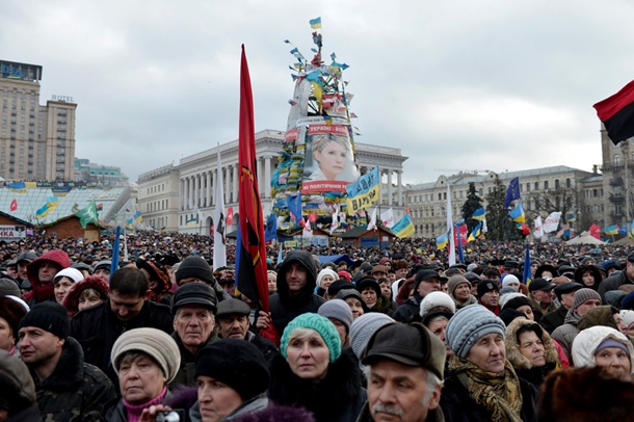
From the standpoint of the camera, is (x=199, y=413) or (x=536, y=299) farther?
(x=536, y=299)

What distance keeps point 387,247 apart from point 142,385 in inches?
1095

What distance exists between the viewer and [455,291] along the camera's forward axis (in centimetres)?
593

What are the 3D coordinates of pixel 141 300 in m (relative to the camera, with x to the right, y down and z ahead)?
(-1.21, 0.62, 4.02)

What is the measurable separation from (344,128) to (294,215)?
49.0ft

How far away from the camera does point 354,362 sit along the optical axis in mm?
3105

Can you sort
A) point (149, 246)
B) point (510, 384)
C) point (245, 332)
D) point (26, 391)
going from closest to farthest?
1. point (26, 391)
2. point (510, 384)
3. point (245, 332)
4. point (149, 246)

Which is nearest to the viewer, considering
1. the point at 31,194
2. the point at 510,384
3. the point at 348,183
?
the point at 510,384

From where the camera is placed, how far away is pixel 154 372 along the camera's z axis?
2.80m

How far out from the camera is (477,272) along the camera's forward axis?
988cm

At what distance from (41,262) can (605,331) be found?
511 centimetres

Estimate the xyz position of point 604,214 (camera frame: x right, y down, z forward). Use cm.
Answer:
(3853, 49, 7800)

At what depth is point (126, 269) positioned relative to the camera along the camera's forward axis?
398 centimetres

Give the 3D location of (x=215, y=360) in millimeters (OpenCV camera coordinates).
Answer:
(-429, 631, 2463)

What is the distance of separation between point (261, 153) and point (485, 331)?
7723 cm

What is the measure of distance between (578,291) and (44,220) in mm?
53029

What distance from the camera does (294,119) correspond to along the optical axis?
146ft

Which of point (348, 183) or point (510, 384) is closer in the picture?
point (510, 384)

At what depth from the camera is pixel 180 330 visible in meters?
3.64

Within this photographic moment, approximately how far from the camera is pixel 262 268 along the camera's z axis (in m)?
4.55

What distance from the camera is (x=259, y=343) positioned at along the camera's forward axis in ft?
13.1

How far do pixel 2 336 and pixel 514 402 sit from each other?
2.82 m
